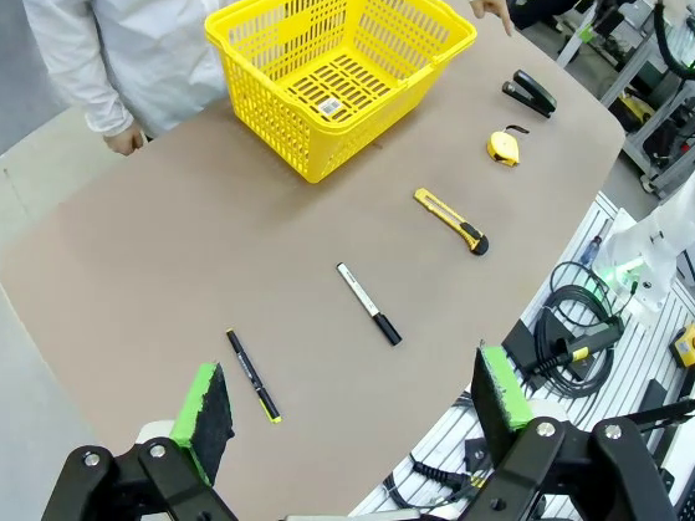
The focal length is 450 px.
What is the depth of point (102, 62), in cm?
65.1
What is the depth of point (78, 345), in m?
0.529
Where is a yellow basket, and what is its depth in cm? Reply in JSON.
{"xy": [331, 55], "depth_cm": 79.8}
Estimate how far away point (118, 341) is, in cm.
54.2
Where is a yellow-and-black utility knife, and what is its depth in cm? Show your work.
Pixel: (476, 240)
Endpoints: (420, 189), (485, 250)
Size in pixels = sqrt((485 - 420)**2 + (250 - 189)**2) = 89 px
Actual size ~ 14.4 cm
Distance = focal length * actual size / size in pixels = 450 * 14.4 / 89 = 72.8 cm
